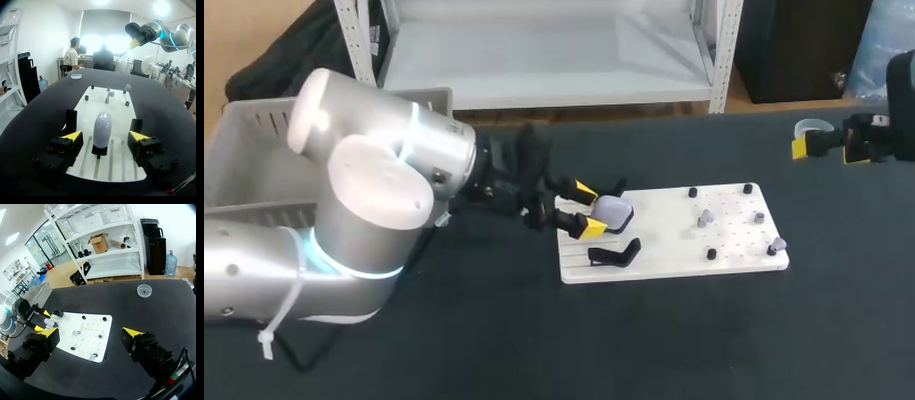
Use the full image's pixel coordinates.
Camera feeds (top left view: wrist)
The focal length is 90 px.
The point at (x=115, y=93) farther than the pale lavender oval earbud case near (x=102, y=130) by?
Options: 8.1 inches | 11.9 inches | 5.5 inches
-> 8.1 inches
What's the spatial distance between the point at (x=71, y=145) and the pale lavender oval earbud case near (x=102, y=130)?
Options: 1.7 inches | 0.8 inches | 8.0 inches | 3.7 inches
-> 1.7 inches
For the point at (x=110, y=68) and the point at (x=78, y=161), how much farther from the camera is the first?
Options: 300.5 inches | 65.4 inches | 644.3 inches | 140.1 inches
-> 65.4 inches
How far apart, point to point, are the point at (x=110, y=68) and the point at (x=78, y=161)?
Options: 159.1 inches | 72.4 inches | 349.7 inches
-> 72.4 inches
